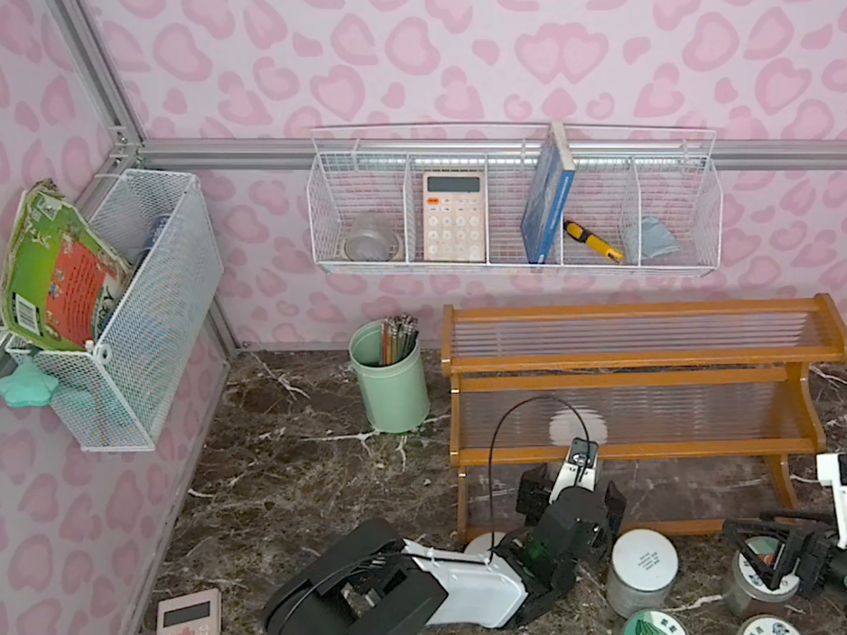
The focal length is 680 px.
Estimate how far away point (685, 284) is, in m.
1.18
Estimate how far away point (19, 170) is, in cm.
76.6
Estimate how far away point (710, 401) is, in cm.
115.5
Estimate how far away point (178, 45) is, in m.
0.87
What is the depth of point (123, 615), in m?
0.96
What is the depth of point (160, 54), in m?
0.88
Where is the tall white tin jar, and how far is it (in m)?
(645, 564), 0.850 m
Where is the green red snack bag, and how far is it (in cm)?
(60, 270), 74.8 cm
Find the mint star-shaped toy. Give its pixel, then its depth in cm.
(29, 383), 64.1 cm
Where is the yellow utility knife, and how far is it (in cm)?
(571, 228), 100.1 cm
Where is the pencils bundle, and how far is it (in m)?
(399, 332), 1.012 m
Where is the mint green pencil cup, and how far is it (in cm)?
(395, 395), 107.6 cm
